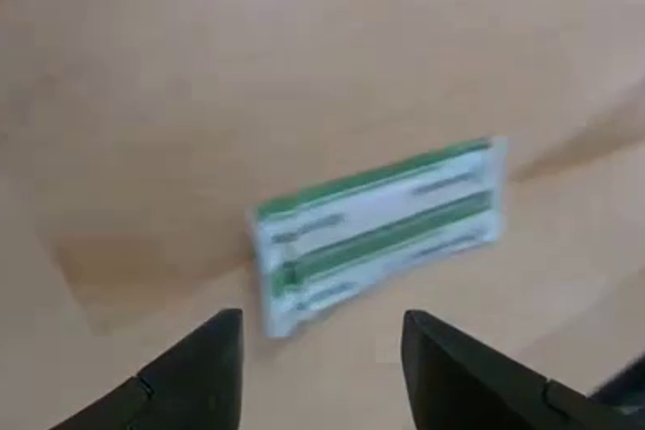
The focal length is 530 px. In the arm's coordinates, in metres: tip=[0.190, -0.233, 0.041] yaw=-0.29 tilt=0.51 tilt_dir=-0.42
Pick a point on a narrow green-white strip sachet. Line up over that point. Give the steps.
Narrow green-white strip sachet: pixel (345, 232)
Going straight down, the gripper lands at: (240, 261)
Error right in the picture ≈ 0.031 m
Error up in the picture ≈ 0.003 m
Picture right, in the arm's axes = (cos(yaw), sin(yaw)) = (cos(-0.29), sin(-0.29)) = (0.958, -0.286)
Picture up, in the arm's axes = (-sin(yaw), cos(yaw)) = (0.286, 0.958)
Move = error right * picture right + error up * picture up = 0.031 * (0.958, -0.286) + 0.003 * (0.286, 0.958) = (0.031, -0.006) m
Target = tip + move = (0.190, -0.233) + (0.031, -0.006) = (0.221, -0.239) m
Distance to move = sqrt(0.031^2 + (-0.006)^2) = 0.032 m
Lined up to begin with (within 0.02 m)? 0.032 >= 0.02, so no
